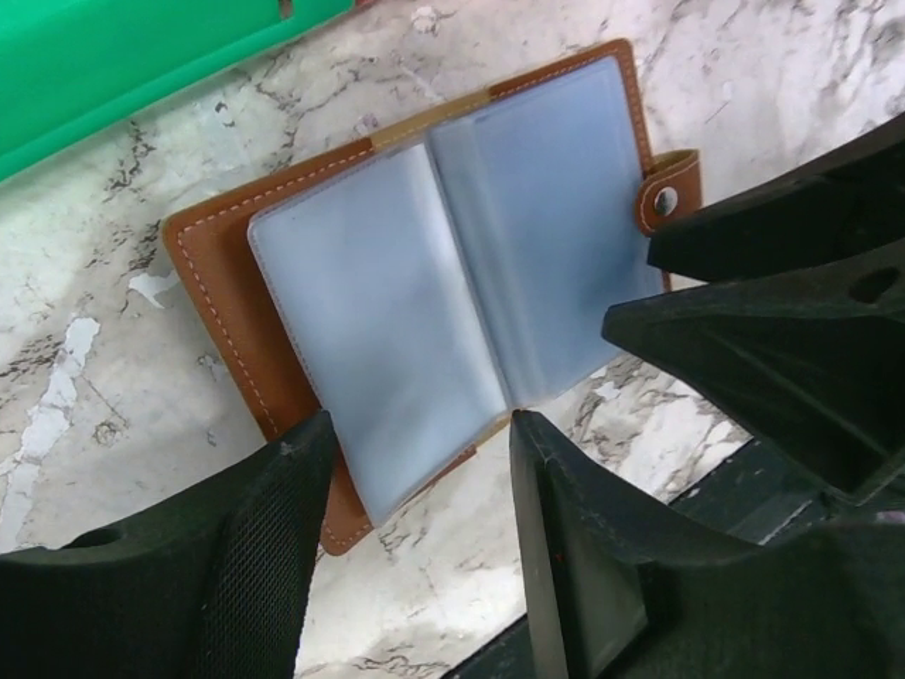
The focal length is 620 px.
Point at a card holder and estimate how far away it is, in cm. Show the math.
Position in the image: (439, 382)
Opposite edges: (390, 127), (537, 400)
Size in the image = sqrt((537 - 390)^2 + (400 - 127)^2) = 310 px
Actual size: about 9.8 cm
Distance from the camera = focal length * actual size / size in the image = 620 * 9.8 / 310 = 19.6 cm
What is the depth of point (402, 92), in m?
0.17
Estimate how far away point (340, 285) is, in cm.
15.4
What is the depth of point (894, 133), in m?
0.15
